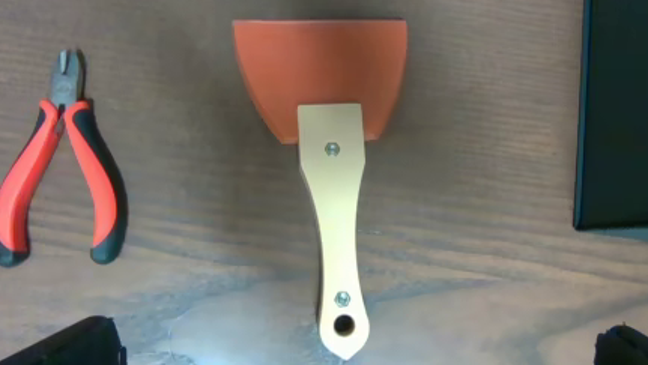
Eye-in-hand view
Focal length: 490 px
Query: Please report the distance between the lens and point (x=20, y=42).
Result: Estimated at 26.5 centimeters.
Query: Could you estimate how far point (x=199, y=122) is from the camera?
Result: I'd say 26.5 centimeters.
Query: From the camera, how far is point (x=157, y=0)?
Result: Roughly 27.4 centimeters.
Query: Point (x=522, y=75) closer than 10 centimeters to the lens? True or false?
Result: false
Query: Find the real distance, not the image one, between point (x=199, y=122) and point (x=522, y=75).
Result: Just about 18.8 centimeters.
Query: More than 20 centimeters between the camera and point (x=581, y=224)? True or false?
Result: true
